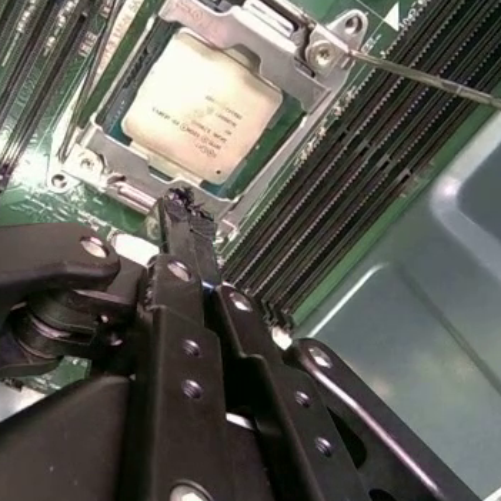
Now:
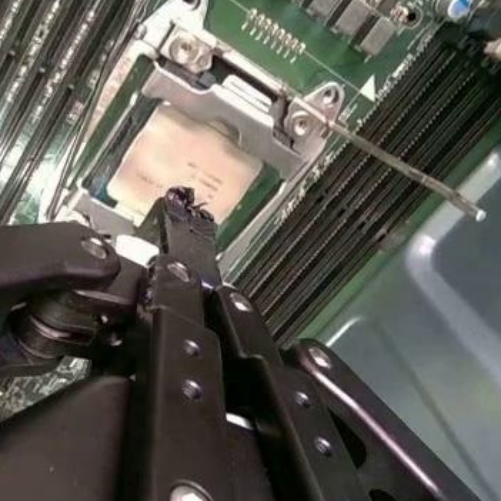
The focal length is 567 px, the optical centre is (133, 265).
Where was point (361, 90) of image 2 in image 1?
[385, 18]
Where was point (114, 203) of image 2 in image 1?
[129, 140]
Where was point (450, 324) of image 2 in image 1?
[480, 261]
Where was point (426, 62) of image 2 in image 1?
out of view
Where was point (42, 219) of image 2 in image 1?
[53, 159]
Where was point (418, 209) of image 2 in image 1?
[443, 148]
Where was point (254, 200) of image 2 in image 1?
[274, 137]
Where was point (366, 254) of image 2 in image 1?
[388, 198]
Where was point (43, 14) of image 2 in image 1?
out of view
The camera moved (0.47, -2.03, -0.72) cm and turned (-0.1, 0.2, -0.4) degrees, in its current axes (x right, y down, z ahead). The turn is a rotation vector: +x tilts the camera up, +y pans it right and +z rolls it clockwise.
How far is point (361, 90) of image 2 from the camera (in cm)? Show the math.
In image 1: (385, 18)
Lens distortion: small
Corrected for the turn = (385, 18) rotated by (0.1, -0.2, 0.4) degrees = (385, 19)
Parallax in y = 19 − 90 = -71 px
Pixels from centre = 19 − 265 = -246 px
Depth = (focal length × move down − pixels from centre × move ahead) ÷ parallax = (567 × (-2.03) − (-246) × (-0.72)) ÷ (-71) = (-1151.01 − 177.12) ÷ (-71) = -1328.13 ÷ (-71) = 18.7 cm
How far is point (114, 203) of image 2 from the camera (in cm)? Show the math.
In image 1: (129, 140)
Lens distortion: small
Corrected for the turn = (129, 140) rotated by (0.1, -0.2, 0.4) degrees = (128, 139)
Parallax in y = 139 − 203 = -64 px
Pixels from centre = 139 − 265 = -126 px
Depth = (focal length × move down − pixels from centre × move ahead) ÷ parallax = (567 × (-2.03) − (-126) × (-0.72)) ÷ (-64) = (-1151.01 − 90.72) ÷ (-64) = -1241.73 ÷ (-64) = 19.4 cm
